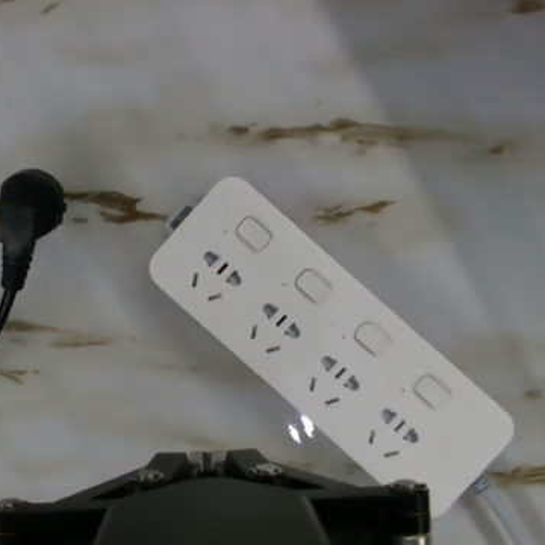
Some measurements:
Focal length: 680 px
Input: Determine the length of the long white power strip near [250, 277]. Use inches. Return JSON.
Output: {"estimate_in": 8.1}
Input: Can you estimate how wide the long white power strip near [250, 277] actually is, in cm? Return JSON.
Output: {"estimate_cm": 7.1}
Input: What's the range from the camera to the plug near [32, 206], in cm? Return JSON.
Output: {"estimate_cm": 34.6}
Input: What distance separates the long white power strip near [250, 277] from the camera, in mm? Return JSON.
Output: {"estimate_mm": 361}
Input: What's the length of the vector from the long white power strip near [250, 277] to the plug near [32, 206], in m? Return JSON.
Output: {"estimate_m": 0.118}
